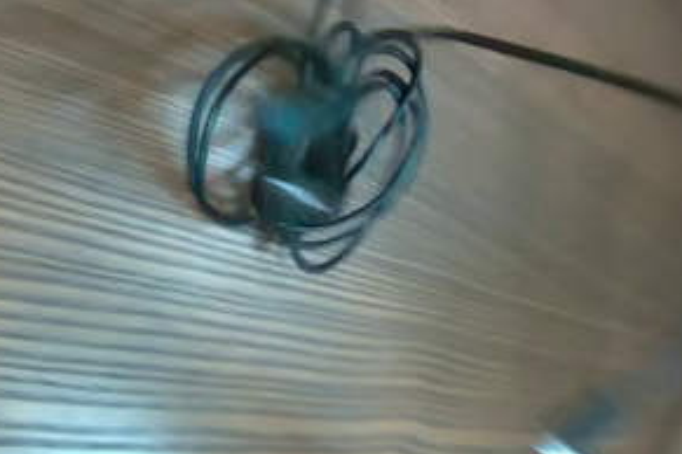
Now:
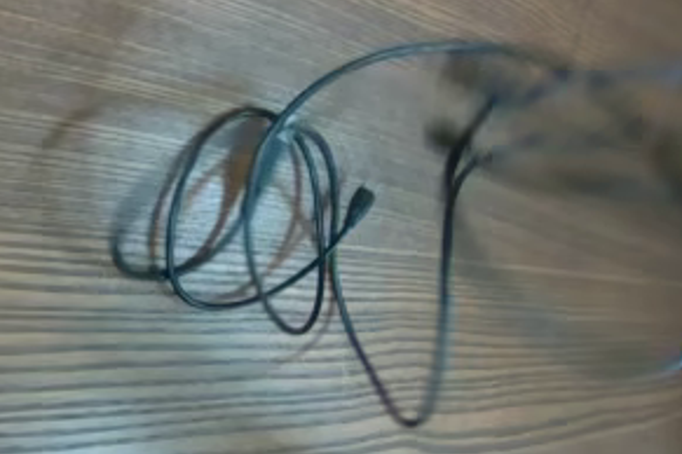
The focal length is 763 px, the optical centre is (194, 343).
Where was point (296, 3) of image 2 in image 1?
[373, 23]
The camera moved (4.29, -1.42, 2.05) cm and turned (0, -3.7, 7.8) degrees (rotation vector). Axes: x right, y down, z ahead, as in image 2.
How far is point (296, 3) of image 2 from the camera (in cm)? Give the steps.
Match in image 1: (373, 23)
Lens distortion: small
With the camera's turn undone = (373, 23) rotated by (0, 3.7, -7.8) degrees = (380, -7)
Shift in x = 380 - 296 = 84 px
Pixels from centre = 380 - 194 = 186 px
Depth = (focal length * move right - pixels from centre * move ahead) / shift = (763 * 4.29 - 186 * 2.05) / 84 = (3273.27 - 381.3) / 84 = 2891.97 / 84 = 34.4 cm
